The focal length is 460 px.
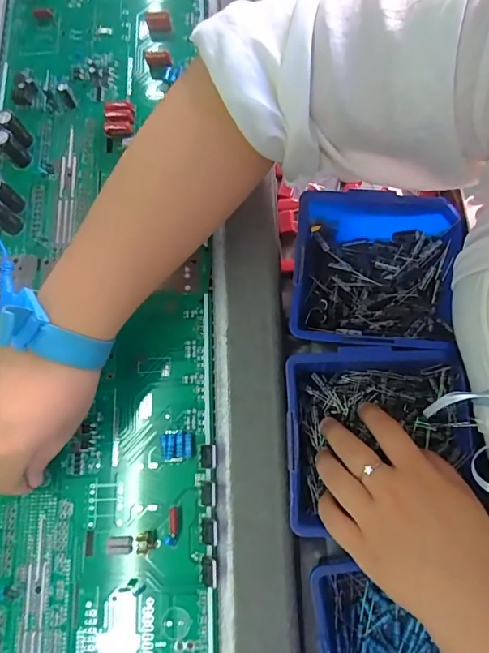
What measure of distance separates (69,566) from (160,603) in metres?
0.07

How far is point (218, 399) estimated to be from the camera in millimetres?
325

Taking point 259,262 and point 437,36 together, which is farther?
point 259,262

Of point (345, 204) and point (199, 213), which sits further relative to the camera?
point (345, 204)

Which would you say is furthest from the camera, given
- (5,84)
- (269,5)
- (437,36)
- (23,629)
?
(5,84)

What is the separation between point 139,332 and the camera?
1.150 feet

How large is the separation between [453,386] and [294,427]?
0.404ft

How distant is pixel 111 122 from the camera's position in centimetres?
39.1

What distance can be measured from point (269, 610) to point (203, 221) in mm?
244

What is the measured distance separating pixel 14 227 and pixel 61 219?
0.04 m

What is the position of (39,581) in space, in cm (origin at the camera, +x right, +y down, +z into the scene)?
(-13.4, 16.7, 31.2)

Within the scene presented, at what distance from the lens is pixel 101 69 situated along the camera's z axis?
419 millimetres

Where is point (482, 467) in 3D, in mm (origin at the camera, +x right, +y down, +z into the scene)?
(145, 86, 274)

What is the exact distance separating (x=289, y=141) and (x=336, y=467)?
0.20m

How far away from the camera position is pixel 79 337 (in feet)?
0.90

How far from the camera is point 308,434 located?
0.33 metres

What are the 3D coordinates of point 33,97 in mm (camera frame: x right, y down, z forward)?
(-183, -199, 411)

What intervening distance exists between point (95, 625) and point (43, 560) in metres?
0.05

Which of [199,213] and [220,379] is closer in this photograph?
[199,213]

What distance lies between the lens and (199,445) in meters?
0.32

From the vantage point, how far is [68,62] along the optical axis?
1.396ft

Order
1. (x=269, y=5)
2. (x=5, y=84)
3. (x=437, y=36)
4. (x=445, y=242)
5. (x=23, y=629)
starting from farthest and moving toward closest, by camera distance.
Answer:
(x=5, y=84), (x=445, y=242), (x=23, y=629), (x=269, y=5), (x=437, y=36)

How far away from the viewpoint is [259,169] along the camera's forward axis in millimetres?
280
